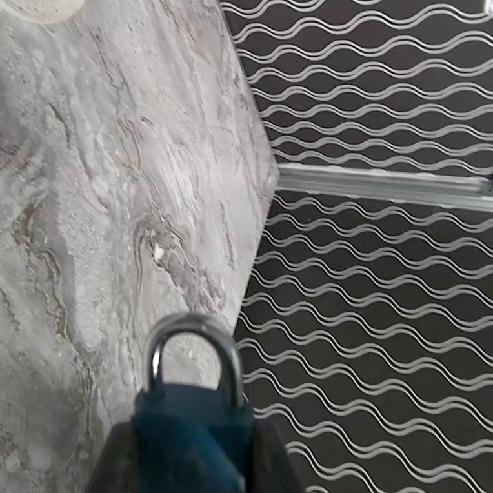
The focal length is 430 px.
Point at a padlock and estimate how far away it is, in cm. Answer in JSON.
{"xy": [193, 425], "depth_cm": 8.5}
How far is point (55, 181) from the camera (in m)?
0.364
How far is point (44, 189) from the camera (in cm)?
35.6
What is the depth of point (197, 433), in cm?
8.4
